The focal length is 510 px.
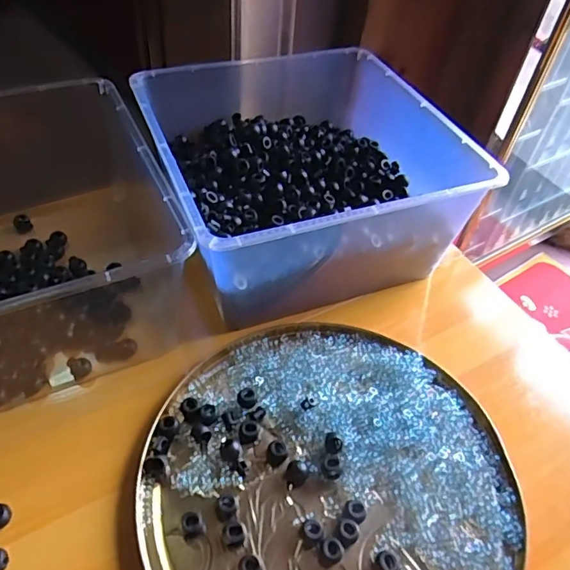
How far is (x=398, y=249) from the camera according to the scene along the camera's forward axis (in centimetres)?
51.0

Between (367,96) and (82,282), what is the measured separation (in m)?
0.414

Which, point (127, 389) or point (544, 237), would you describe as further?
point (544, 237)

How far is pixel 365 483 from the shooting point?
1.354ft

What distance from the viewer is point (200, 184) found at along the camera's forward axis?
1.759ft

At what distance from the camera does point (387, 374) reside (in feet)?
1.549

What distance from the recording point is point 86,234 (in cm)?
59.2

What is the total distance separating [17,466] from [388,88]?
1.812 feet

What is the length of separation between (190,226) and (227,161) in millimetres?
171

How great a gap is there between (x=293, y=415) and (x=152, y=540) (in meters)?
0.145

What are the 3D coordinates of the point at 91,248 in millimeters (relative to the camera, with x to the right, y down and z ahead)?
(-220, -42, 582)

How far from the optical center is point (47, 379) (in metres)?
0.455

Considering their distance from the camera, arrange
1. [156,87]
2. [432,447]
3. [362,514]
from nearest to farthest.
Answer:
1. [362,514]
2. [432,447]
3. [156,87]

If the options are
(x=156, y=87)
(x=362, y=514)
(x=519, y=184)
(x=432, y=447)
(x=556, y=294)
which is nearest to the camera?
(x=362, y=514)

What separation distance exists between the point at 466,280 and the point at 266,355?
26.8 cm

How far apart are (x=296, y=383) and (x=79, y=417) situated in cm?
19.2

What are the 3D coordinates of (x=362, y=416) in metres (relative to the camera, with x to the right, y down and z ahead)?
(0.067, 0.113, 0.441)

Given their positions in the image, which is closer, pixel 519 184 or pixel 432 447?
pixel 432 447

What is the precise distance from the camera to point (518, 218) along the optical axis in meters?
1.143

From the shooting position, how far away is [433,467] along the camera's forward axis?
1.380ft

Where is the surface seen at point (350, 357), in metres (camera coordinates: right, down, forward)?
(0.062, 0.069, 0.487)

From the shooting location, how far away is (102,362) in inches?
18.56
